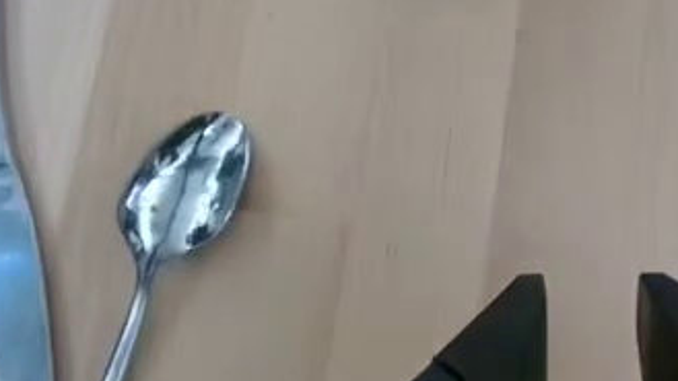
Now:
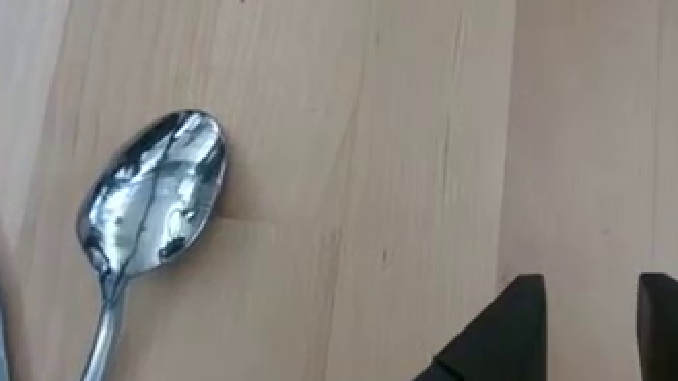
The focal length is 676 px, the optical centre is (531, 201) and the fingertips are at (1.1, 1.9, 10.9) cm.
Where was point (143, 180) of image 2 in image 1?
[175, 172]
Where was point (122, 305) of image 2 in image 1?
[153, 286]
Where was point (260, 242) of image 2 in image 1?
[277, 234]
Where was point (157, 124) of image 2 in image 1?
[189, 123]
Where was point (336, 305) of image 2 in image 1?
[344, 293]
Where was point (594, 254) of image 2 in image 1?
[575, 256]
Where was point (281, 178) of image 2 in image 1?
[298, 176]
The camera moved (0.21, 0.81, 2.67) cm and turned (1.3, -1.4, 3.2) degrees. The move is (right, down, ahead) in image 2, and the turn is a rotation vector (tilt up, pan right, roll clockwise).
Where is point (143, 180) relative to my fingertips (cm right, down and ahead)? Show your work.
Match in image 1: (175, 172)
Lens distortion: small
With the camera's turn undone = (175, 172) rotated by (-1.3, 1.4, -3.2) degrees = (195, 207)
Disparity in x = 195 − 143 = 52 px
Pixels from centre = 195 − 531 = -336 px
Depth = (focal length × move right − pixels from centre × move ahead) / disparity = (676 × 0.21 − (-336) × 2.67) / 52 = (141.96 − (-897.12)) / 52 = 1039.08 / 52 = 20.0 cm
Right of the camera = (x − centre x) × depth / focal length = (143 − 531) × 20.0 / 676 = -11.5 cm
Down from the camera = (y − centre y) × depth / focal length = (180 − 201) × 20.0 / 676 = -0.6 cm
From the fingertips = (right, down, depth) − fingertips = (-11.5, -0.6, 20.0) − (1.1, 1.9, 10.9) = (-12.6, -2.5, 9.1) cm
Is that point where the fingertips would close? no
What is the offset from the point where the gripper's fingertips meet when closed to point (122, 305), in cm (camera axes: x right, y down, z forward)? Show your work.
Match in image 1: (153, 286)
Lens distortion: small
With the camera's turn undone = (153, 286) rotated by (-1.3, 1.4, -3.2) degrees = (179, 321)
Disparity in x = 179 − 122 = 57 px
Pixels from centre = 179 − 531 = -352 px
Depth = (focal length × move right − pixels from centre × move ahead) / disparity = (676 × 0.21 − (-352) × 2.67) / 57 = (141.96 − (-939.84)) / 57 = 1081.8 / 57 = 19.0 cm
Right of the camera ≈ -11.7 cm
Down from the camera ≈ 2.9 cm
From the fingertips = (right, down, depth) − fingertips = (-11.7, 2.9, 19.0) − (1.1, 1.9, 10.9) = (-12.8, 1.0, 8.1) cm
Is that point where the fingertips would close? no
